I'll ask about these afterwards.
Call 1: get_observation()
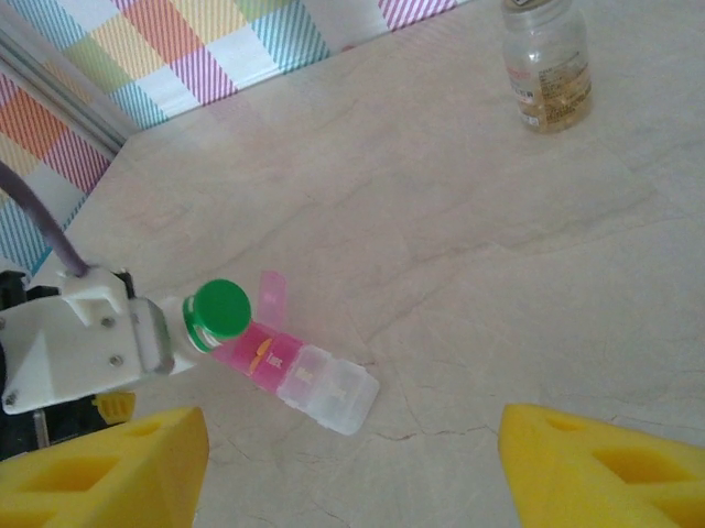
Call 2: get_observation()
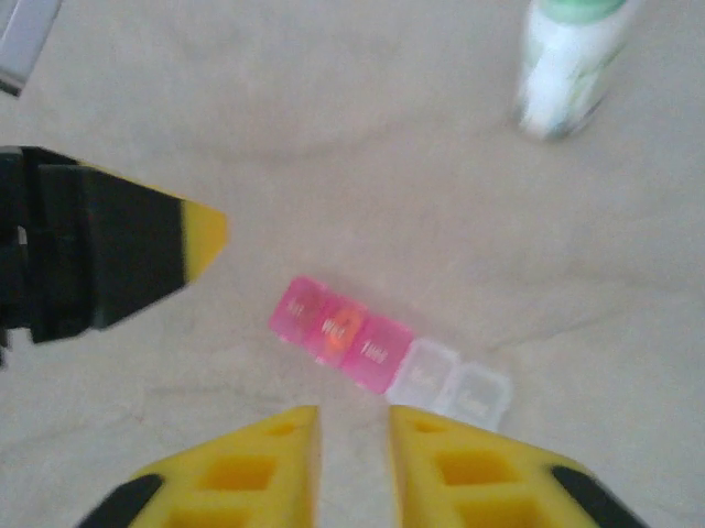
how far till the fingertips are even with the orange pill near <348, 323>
roughly 5.8 inches

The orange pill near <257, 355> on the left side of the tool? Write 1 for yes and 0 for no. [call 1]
1

